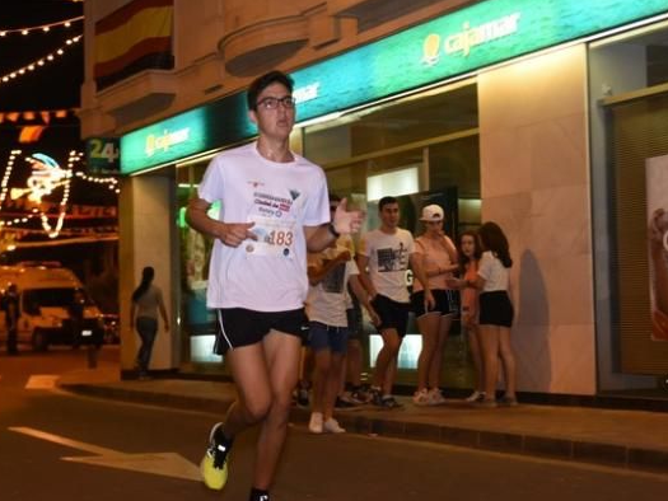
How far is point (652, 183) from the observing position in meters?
12.9

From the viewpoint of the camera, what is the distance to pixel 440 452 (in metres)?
10.7

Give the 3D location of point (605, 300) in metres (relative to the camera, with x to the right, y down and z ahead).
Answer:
(2.65, 0.49, 13.60)

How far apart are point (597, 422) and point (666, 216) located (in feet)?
7.21

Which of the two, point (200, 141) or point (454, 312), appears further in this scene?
point (200, 141)

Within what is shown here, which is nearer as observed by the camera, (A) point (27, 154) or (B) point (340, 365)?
(B) point (340, 365)

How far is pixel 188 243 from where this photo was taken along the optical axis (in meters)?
24.0

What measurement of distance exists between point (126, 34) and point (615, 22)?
12.0 metres

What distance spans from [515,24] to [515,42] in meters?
0.18

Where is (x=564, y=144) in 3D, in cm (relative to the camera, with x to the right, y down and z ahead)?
(230, -106, 1389)

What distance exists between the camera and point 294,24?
18.0 meters

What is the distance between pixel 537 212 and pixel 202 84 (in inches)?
328

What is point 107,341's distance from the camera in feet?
143

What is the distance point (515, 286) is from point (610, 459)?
15.7ft

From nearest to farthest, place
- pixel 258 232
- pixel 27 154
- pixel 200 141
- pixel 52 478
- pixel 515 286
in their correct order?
pixel 258 232 < pixel 52 478 < pixel 515 286 < pixel 200 141 < pixel 27 154

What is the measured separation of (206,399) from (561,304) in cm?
469

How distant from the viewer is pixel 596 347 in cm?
1350

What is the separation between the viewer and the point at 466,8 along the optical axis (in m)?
14.8

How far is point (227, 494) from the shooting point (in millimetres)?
8232

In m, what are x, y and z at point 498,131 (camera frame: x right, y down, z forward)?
(1.75, -1.27, 14.81)

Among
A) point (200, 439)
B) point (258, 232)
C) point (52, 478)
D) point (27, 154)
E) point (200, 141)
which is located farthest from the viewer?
point (27, 154)

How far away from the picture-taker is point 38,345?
38.2m

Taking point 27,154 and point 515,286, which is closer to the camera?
point 515,286
